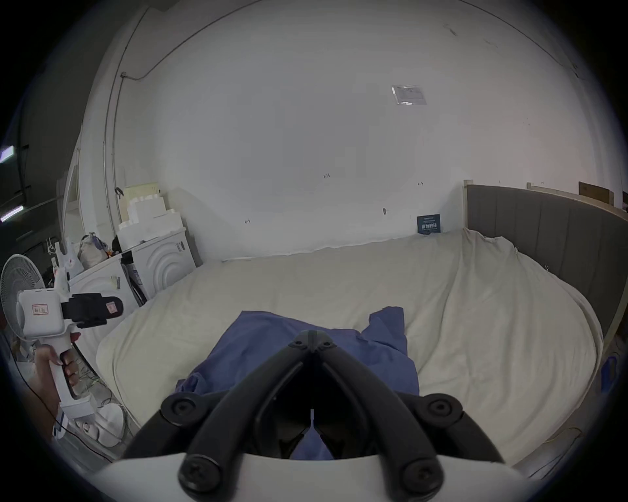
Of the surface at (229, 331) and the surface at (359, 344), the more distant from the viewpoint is the surface at (229, 331).
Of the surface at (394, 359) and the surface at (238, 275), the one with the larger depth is the surface at (238, 275).
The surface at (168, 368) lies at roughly 362 millimetres from the camera.
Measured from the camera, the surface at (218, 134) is 1146 millimetres away.
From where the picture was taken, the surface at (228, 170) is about 1235 millimetres away.
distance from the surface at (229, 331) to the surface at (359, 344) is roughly 397 millimetres
